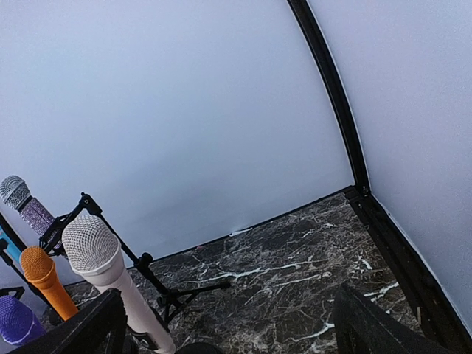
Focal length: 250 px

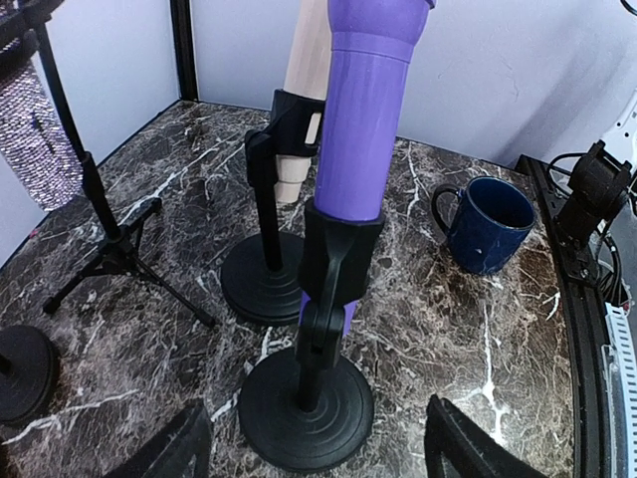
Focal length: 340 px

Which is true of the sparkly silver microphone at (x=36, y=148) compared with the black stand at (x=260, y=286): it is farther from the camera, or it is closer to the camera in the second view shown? closer
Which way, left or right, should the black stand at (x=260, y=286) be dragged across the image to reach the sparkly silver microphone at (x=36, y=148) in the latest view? left
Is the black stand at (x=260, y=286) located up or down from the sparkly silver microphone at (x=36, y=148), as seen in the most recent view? down
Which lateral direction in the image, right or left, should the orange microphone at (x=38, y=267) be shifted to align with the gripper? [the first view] right
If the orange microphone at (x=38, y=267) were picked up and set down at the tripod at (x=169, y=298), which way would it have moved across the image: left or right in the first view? right
